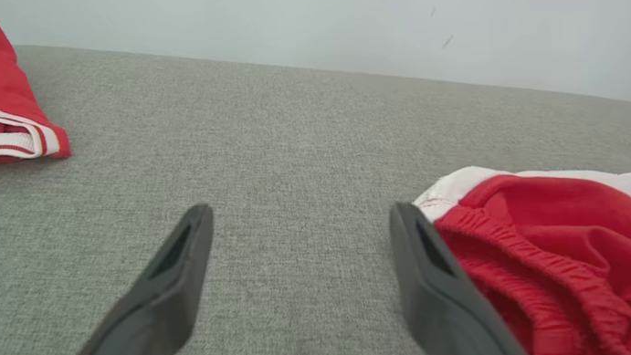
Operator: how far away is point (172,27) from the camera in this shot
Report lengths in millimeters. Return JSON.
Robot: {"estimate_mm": 537}
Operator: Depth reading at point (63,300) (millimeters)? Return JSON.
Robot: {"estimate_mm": 170}
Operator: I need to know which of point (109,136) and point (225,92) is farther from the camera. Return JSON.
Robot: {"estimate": "point (225,92)"}
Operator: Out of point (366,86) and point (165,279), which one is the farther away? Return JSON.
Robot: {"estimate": "point (366,86)"}
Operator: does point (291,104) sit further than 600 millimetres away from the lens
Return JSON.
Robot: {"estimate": false}
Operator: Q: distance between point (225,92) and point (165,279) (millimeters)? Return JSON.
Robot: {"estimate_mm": 266}
